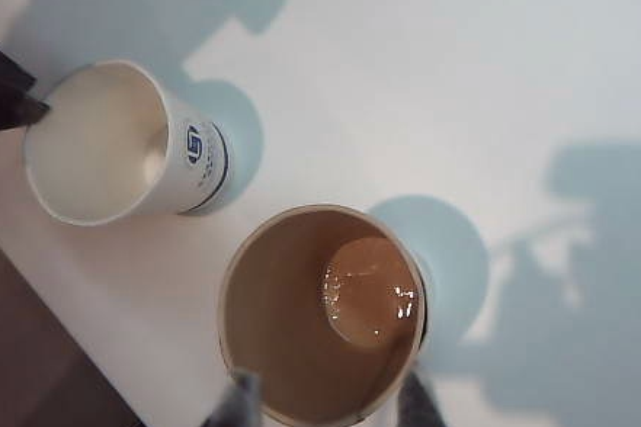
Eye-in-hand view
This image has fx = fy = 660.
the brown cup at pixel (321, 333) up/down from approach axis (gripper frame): Down 159 mm
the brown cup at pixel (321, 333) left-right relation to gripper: Left
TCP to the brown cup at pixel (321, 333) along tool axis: 144 mm
